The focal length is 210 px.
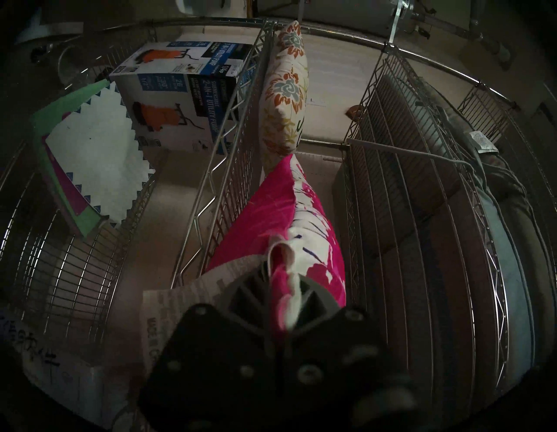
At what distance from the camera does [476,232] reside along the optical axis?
0.257m

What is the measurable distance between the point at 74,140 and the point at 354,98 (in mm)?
1376

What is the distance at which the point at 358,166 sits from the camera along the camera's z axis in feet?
2.445

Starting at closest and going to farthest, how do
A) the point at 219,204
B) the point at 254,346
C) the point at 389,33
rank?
1. the point at 254,346
2. the point at 219,204
3. the point at 389,33

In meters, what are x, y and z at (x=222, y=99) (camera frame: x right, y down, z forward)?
(-0.123, -0.256, 0.468)

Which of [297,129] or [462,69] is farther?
[462,69]

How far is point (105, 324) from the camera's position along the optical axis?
558mm

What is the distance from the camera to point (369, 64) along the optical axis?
153.6 centimetres

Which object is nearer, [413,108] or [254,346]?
[254,346]

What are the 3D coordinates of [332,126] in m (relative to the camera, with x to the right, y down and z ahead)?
(0.293, -0.436, 1.073)

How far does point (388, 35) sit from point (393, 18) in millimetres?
219

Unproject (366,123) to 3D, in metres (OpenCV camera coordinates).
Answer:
(0.317, -0.306, 0.709)

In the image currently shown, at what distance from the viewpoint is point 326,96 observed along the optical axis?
1220 millimetres

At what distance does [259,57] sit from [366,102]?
0.494 meters

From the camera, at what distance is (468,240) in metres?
0.274

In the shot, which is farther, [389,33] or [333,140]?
[389,33]

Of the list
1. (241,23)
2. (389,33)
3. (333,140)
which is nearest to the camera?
(241,23)

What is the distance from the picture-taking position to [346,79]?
137.4 cm

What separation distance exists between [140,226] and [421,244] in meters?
0.850

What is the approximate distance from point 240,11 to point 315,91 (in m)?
1.190

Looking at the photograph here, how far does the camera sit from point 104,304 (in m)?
0.567

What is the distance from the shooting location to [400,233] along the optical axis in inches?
18.20

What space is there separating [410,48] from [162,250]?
8.886ft
